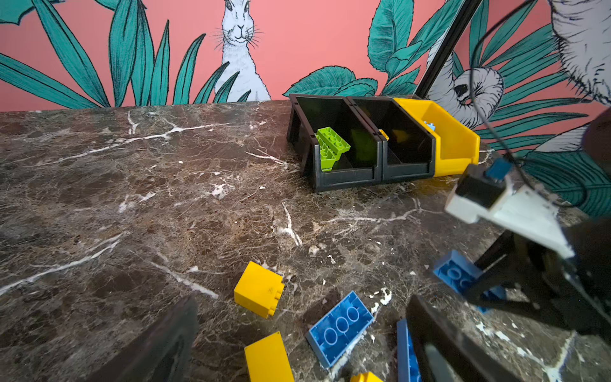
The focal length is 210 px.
<question>How much is the distance from the dark marble-patterned bench @ (165, 198) to the point at (133, 232)?</question>
<answer>5.5 centimetres.</answer>
<question>Say the depth of the yellow studded plastic brick @ (259, 289).</question>
<answer>21.1 centimetres.</answer>
<question>Is the point at (156, 92) more in the foreground than the dark marble-patterned bench @ (165, 198)?</question>
<answer>No.</answer>
<question>From the viewpoint of this shot, is the point at (532, 333) under 10 centimetres away?</question>
<answer>No.</answer>
<question>Which of the point at (202, 160) and the point at (133, 232) is the camera farther from?</question>
<answer>The point at (202, 160).</answer>
<question>How do the point at (130, 150) and the point at (234, 107) compare, which is closer to the camera?</question>
<answer>The point at (130, 150).</answer>
